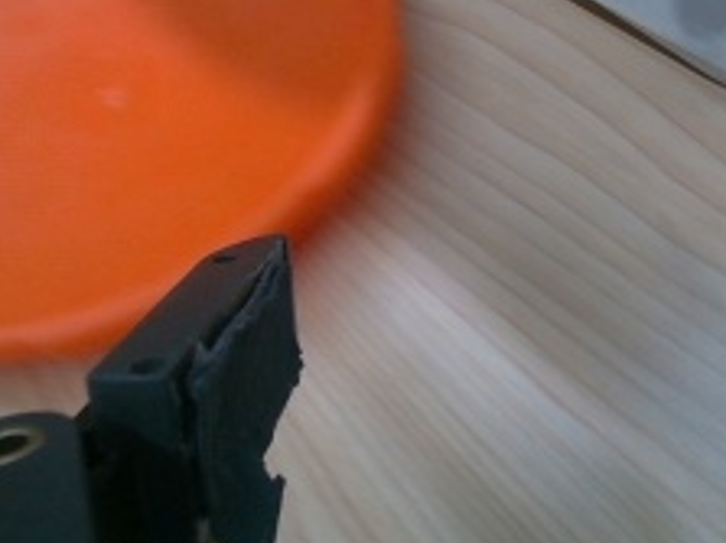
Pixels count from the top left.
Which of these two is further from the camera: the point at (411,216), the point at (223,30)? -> the point at (223,30)
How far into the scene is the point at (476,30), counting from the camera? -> 18.4 cm
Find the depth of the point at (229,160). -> 17.5 cm
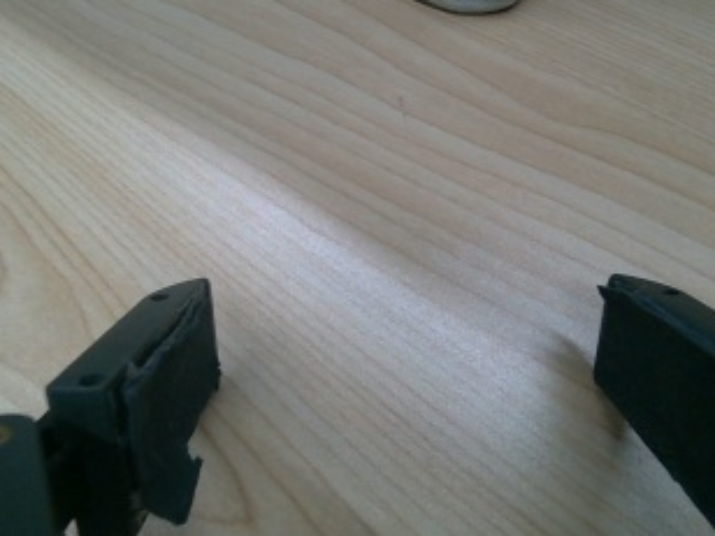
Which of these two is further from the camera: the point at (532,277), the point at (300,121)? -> the point at (300,121)
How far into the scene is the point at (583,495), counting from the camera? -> 9.4 cm
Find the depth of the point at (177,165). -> 13.6 cm
